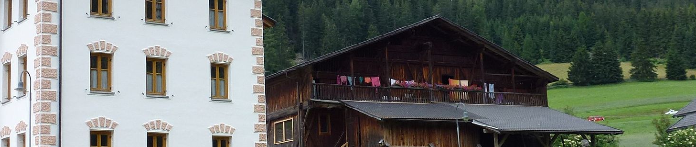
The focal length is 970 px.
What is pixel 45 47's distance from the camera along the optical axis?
27514 millimetres

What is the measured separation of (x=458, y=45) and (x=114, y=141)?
71.7 ft

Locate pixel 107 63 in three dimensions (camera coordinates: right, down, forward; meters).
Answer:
(-7.17, -0.28, 29.01)

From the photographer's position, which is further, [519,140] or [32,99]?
[519,140]

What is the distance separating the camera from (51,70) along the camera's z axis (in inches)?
1085

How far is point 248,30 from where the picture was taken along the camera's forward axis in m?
31.6

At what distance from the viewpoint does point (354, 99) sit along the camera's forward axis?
41681 mm

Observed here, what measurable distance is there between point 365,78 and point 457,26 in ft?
17.0

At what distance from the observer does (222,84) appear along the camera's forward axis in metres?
31.0

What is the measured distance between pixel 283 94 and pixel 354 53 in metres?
3.72

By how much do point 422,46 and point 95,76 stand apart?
1951 cm

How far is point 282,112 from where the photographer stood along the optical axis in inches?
1716

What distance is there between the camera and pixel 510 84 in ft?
158

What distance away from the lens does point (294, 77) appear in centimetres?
4215

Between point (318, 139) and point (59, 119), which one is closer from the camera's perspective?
point (59, 119)

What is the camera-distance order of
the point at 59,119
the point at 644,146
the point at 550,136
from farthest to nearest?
the point at 644,146 > the point at 550,136 > the point at 59,119

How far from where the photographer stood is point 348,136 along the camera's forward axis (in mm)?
40983

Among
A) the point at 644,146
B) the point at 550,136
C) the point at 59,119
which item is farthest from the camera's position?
the point at 644,146

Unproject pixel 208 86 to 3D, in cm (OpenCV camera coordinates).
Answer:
(-434, 42, 3044)

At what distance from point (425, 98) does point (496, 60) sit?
5.66 metres

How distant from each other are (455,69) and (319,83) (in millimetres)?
7603

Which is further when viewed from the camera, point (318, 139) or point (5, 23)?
point (318, 139)

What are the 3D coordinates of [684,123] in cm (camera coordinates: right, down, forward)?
(1760, 263, 5106)
